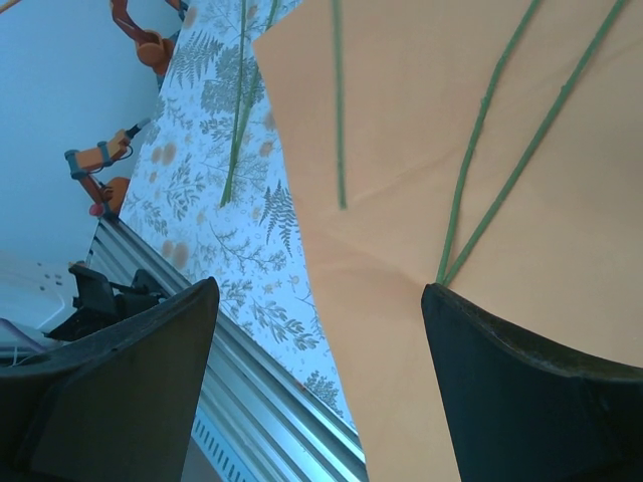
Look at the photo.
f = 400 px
Input: Pretend the robot grabs the paper seen at column 564, row 240 and brings it to the aluminium rail seen at column 262, row 429. Does the gripper carry it left or right in the frame?
Output: Left
Input: Relative to the photo, should the paper seen at column 564, row 240 be pushed down or up so it arrives at the aluminium rail seen at column 262, row 429?
Output: Down
Input: relative to the camera, is the aluminium rail seen at column 262, row 429 farther or closer than the paper seen at column 564, row 240?
Output: Farther
